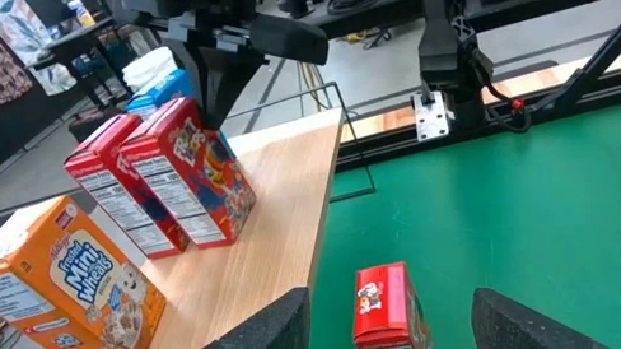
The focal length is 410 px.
What's the straight-line gap from fingertip to the red box at (98, 167)?
[1] 0.34 m
[2] 0.18 m
[3] 0.62 m
[4] 0.10 m
Answer:
[1] 0.34 m
